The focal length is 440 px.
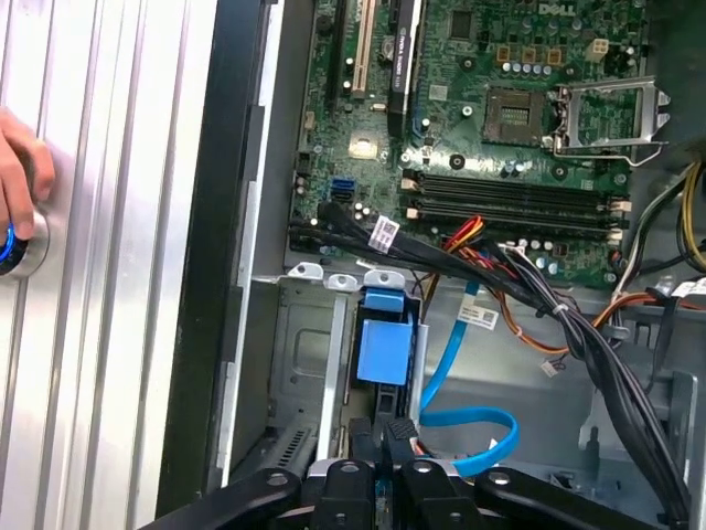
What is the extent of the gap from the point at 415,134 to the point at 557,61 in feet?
0.38

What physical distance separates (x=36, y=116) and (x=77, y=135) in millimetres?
41

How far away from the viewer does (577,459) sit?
329 mm

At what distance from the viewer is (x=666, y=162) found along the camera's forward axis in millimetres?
308

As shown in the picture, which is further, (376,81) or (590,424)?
(376,81)

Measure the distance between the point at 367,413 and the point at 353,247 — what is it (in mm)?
110

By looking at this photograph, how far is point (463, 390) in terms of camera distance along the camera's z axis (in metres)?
0.34

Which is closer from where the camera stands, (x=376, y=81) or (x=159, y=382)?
(x=376, y=81)

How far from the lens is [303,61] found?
0.32 metres

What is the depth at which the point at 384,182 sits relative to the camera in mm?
329

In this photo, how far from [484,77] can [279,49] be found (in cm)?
19.6

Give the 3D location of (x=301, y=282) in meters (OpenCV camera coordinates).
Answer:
(-0.022, 0.006, 0.199)

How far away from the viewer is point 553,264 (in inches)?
12.25

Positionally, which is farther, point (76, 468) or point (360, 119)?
point (76, 468)

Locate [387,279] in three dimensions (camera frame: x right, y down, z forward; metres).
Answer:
(0.016, 0.004, 0.188)

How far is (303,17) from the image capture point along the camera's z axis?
0.31 m

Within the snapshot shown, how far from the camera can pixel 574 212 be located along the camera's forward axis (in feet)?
1.02
